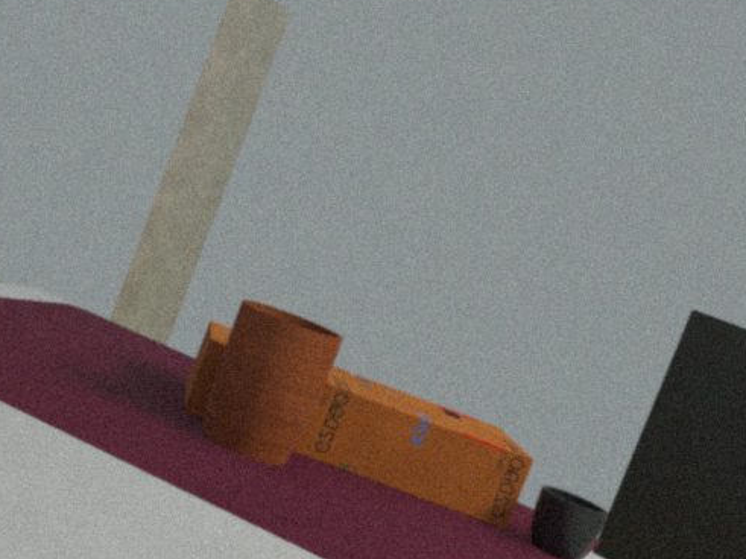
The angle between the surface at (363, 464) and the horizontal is 90 deg.
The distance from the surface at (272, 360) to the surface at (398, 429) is 13.7 cm.
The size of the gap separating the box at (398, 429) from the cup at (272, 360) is 1.1 cm.
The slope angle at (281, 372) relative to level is 88 deg.
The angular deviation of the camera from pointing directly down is 88 deg.
